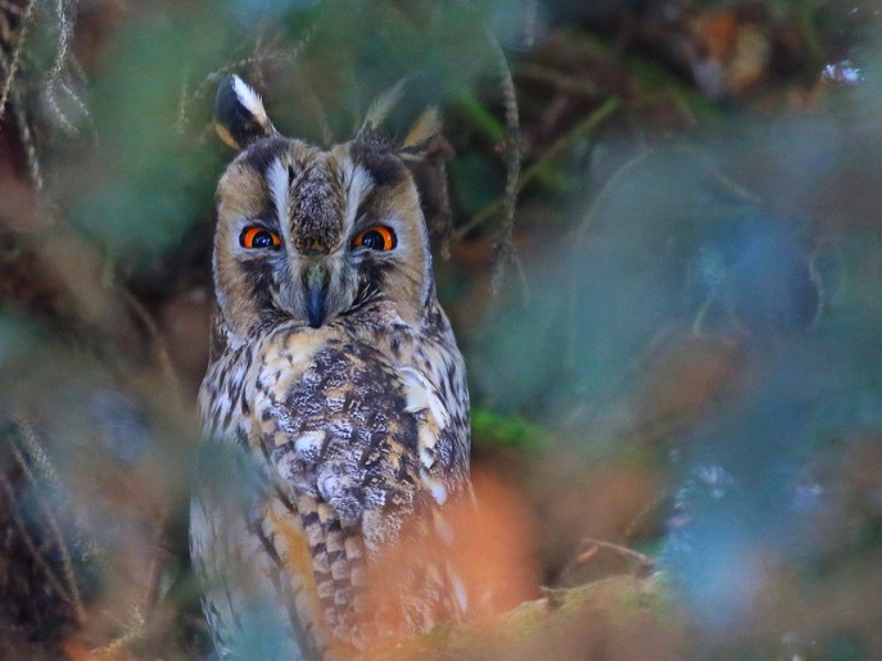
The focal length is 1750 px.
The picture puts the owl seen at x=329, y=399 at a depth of 37.8 inches.
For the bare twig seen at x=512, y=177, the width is 0.3 inches.
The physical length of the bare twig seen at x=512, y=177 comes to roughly 6.0 inches.
